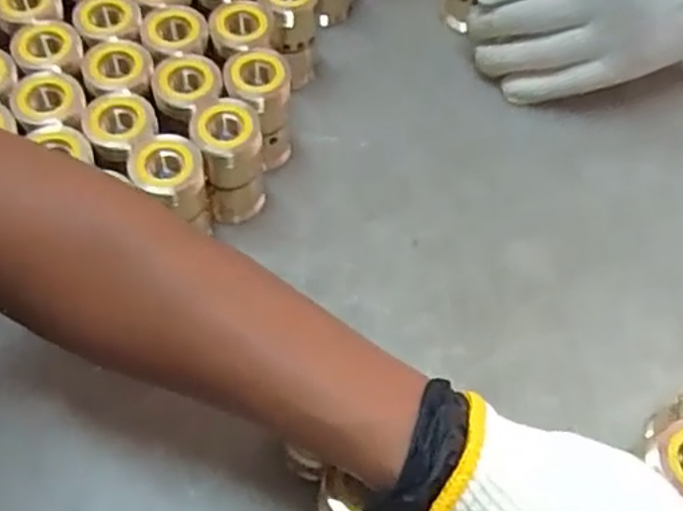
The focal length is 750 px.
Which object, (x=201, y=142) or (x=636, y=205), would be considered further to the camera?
(x=636, y=205)

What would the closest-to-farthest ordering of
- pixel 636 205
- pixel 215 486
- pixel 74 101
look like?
1. pixel 215 486
2. pixel 74 101
3. pixel 636 205

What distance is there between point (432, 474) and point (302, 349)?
0.07 metres

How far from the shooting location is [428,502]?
0.27 meters

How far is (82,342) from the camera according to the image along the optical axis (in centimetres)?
29.2

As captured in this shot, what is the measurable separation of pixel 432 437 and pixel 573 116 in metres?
0.34

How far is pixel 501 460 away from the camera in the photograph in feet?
0.93

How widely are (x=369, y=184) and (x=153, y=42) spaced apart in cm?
16.3

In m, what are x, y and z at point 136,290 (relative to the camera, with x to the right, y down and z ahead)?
(-0.077, 0.013, 0.277)

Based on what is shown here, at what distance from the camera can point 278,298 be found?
0.971 ft

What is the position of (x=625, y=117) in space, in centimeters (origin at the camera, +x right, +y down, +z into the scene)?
(19.8, -9.6, 54.3)

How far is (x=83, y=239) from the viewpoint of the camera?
0.28 meters

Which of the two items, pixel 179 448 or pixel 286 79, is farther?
pixel 286 79

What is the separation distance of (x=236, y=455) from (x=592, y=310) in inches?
9.12

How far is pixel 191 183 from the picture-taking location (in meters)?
0.41

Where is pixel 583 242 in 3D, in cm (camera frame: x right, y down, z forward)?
(15.3, -0.8, 49.0)

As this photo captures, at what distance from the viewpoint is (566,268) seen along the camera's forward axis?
47.9 centimetres

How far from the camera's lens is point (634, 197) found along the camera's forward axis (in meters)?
0.51

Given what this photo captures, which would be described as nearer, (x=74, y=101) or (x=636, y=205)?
(x=74, y=101)

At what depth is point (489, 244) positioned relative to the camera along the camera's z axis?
0.48 metres

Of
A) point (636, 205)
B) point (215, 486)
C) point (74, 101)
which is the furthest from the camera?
point (636, 205)

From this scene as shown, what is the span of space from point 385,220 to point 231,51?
14.1 cm

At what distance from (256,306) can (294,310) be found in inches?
0.61
